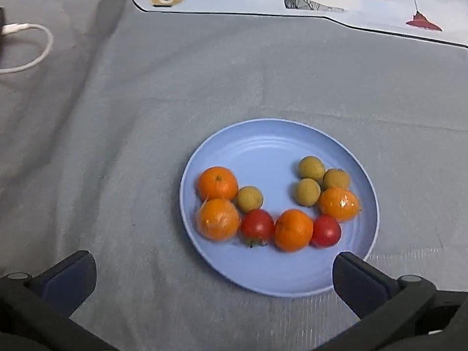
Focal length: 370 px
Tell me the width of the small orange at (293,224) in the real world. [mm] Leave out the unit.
33
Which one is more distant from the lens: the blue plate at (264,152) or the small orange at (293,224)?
blue plate
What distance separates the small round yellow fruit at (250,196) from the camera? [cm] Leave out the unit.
33.1
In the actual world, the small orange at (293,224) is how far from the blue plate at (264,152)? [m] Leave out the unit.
0.101
